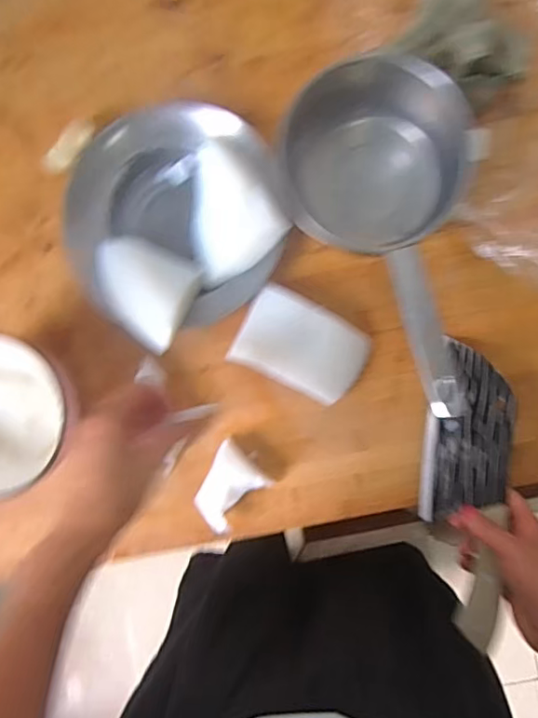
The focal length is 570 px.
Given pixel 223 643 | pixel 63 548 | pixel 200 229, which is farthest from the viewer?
pixel 200 229

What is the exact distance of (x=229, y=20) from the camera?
0.579 meters

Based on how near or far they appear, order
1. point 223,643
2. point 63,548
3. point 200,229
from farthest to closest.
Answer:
1. point 200,229
2. point 223,643
3. point 63,548

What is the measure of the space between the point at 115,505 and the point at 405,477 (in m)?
0.274

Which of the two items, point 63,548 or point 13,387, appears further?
point 13,387

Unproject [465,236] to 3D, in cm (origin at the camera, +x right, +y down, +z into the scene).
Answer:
(18.7, -11.5, 53.0)

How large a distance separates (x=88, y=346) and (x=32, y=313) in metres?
0.064

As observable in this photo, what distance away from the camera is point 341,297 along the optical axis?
0.557m

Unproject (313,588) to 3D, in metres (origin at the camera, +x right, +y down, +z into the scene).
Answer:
(0.050, 0.254, 0.613)

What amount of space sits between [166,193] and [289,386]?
229mm

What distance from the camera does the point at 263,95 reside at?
581 millimetres

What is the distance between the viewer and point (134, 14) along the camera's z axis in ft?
1.937

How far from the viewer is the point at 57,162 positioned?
571 mm

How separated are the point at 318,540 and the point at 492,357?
294 mm

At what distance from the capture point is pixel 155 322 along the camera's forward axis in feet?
1.755

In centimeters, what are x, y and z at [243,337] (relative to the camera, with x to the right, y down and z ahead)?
(-2.3, -1.9, 53.3)

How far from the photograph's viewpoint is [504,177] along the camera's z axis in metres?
0.520

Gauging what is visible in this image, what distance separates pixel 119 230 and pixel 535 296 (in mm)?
402

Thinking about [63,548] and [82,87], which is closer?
[63,548]

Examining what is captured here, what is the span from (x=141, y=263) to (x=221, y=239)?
78mm

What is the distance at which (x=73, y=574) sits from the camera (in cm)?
36.5

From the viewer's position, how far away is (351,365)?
54.0 centimetres
